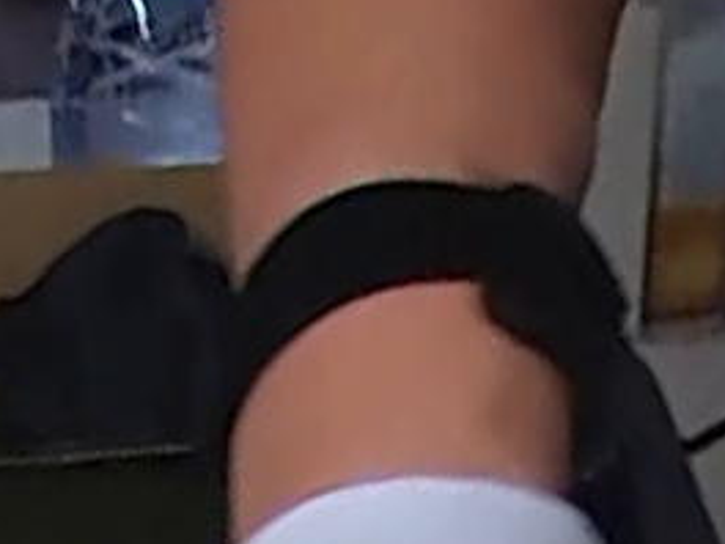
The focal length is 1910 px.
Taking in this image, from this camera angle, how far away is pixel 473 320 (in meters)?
0.302

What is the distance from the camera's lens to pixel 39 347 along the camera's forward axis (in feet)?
2.788

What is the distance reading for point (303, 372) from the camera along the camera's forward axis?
1.023 ft

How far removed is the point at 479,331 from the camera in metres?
0.300

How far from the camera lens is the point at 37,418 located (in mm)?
815

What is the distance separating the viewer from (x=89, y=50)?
93.2 cm

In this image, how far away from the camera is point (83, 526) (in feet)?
1.914

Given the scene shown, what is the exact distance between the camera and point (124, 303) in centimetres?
85.0

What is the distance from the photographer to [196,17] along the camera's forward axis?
97.4cm
